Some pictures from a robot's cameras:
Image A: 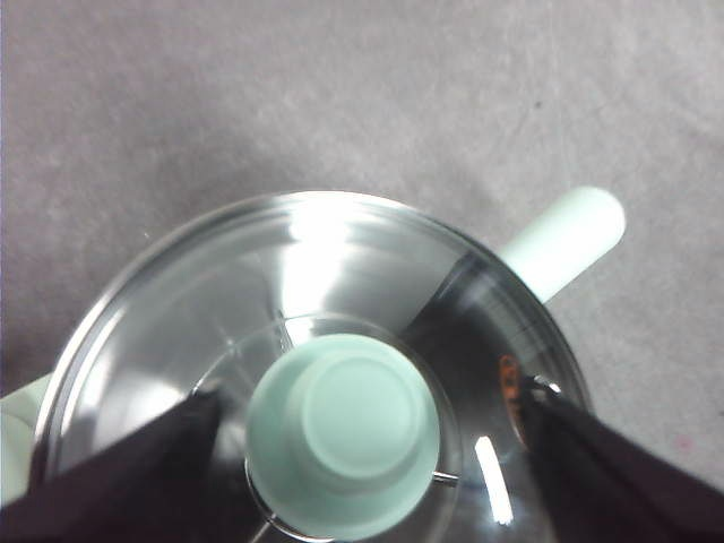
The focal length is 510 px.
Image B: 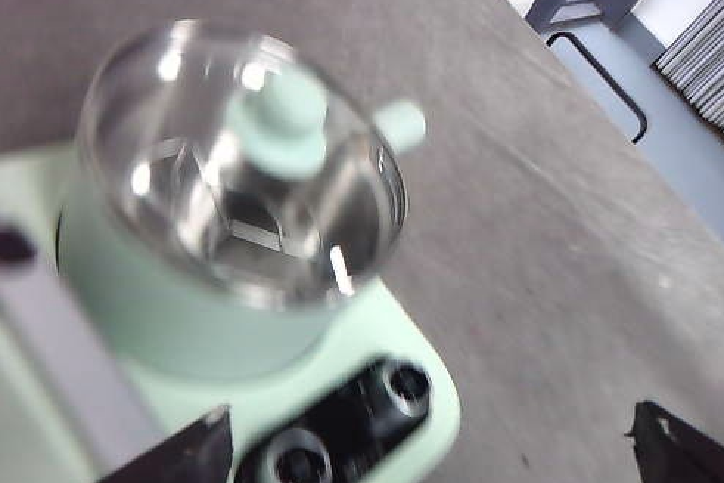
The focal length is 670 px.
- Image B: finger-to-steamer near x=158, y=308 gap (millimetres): 211
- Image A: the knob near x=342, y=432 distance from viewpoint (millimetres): 107
